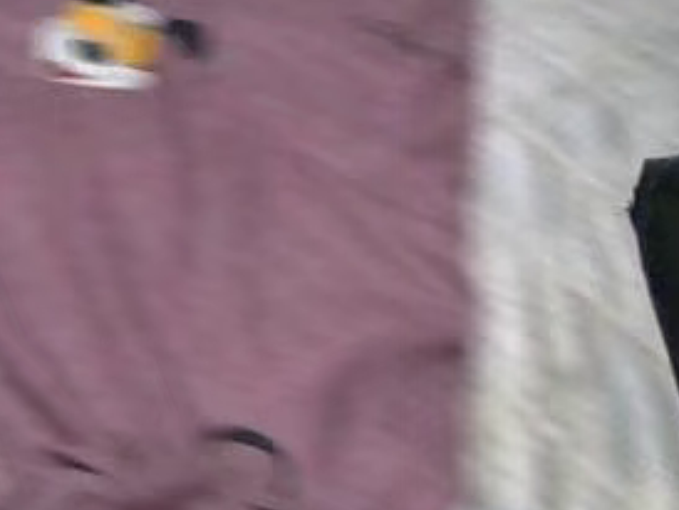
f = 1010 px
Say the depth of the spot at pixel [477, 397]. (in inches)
21.2 inches.
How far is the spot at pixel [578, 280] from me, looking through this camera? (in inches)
24.3 inches.
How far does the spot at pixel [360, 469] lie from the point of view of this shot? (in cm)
45.2 centimeters.
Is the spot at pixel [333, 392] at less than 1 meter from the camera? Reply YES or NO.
YES.
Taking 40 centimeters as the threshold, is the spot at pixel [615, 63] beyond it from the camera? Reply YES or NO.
YES.
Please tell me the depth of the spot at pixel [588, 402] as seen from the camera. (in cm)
55.4 centimeters.
